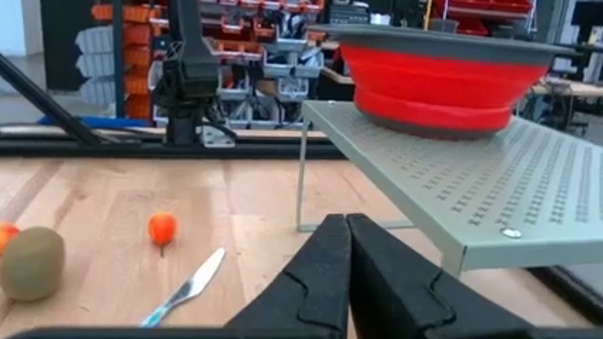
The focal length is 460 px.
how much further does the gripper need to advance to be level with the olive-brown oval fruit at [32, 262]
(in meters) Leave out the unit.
0.213
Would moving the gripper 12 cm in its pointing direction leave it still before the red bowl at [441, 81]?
yep
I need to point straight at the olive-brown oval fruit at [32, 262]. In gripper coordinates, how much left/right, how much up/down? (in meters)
0.225 to the left, 0.155 down
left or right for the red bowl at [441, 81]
right
